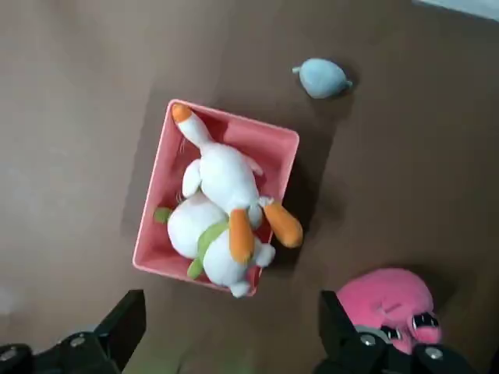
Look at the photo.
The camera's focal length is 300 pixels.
The distance separating the white goose doll @ 198,224 from the fingertips is 16.0 in.
